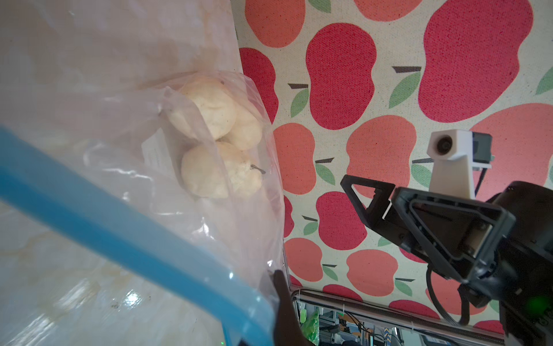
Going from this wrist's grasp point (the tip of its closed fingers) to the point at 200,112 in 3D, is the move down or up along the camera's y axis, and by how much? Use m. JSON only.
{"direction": "up", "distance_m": 0.106}

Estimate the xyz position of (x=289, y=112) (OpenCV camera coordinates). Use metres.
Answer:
(0.040, -0.127, 0.458)

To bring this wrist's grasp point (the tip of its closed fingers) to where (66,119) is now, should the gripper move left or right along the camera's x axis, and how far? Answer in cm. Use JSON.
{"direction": "left", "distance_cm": 15.9}

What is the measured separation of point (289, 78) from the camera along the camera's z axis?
0.429m

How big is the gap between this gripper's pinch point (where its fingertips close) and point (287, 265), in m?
0.643

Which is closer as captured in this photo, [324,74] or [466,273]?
[466,273]

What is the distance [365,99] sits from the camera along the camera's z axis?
1.290 feet

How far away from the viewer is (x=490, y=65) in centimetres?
31.3

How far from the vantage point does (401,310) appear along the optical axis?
592mm

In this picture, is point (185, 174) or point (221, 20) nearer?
point (185, 174)

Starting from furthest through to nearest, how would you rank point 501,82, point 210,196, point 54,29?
point 501,82 > point 210,196 > point 54,29

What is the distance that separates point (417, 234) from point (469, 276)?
0.038m

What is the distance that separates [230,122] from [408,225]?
0.199m

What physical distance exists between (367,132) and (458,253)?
11.87 inches

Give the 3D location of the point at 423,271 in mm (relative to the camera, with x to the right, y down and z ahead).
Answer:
(397, 251, 508)

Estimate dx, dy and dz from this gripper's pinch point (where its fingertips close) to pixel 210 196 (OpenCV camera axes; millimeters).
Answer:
(-72, -21, 129)

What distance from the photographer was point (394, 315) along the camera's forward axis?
1.932 feet

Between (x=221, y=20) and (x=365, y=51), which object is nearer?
(x=221, y=20)

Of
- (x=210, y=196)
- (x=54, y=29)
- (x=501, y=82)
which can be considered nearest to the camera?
(x=54, y=29)

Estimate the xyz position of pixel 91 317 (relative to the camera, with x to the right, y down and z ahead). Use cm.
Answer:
(-15.4, 11.8, 16.4)

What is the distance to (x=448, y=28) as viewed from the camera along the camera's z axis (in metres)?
0.314

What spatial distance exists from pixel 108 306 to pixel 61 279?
0.050 metres

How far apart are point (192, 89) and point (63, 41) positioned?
0.095m

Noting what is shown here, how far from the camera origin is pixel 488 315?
19.75 inches

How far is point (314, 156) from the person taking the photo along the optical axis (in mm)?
481

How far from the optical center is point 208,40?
0.978 ft

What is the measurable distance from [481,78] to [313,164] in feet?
1.068
